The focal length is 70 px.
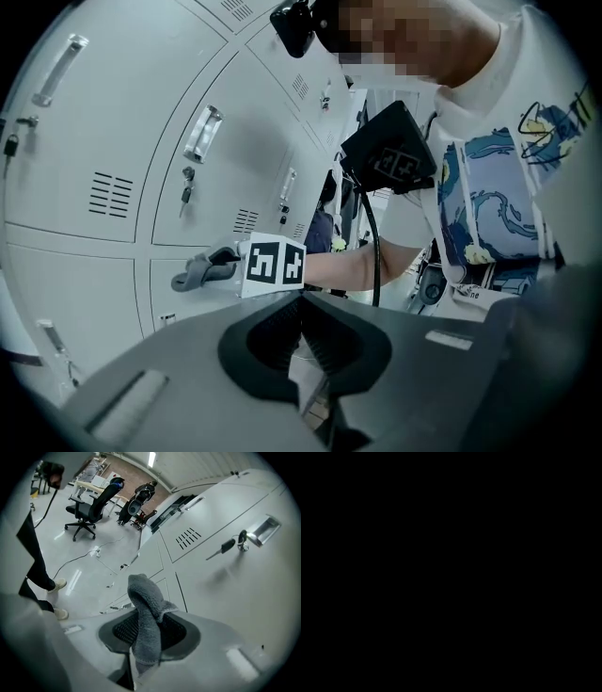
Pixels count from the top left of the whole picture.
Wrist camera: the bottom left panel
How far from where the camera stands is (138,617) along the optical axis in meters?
0.08

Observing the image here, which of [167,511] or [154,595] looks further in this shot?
[167,511]

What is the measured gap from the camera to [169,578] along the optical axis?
6.34 inches

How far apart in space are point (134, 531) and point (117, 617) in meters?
2.94

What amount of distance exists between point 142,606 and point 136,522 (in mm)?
3626

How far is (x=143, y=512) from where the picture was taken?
2642mm

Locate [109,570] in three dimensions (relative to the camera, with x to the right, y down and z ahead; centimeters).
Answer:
(-66.3, -2.0, 102.3)

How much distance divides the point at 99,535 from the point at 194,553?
1738 millimetres

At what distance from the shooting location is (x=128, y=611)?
3.24 inches

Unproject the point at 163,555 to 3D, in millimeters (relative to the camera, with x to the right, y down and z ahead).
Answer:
(42, -52, 219)

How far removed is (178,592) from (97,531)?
1.86 m

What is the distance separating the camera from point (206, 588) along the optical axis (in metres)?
0.09

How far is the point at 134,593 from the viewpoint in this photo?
0.305 feet

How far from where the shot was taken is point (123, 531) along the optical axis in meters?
1.88

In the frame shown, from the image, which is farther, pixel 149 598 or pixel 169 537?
pixel 169 537

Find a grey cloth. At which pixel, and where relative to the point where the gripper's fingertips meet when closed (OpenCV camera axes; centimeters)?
(147,620), offset (0.2, 0.8, -2.8)

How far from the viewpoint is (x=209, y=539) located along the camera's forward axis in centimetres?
11.6
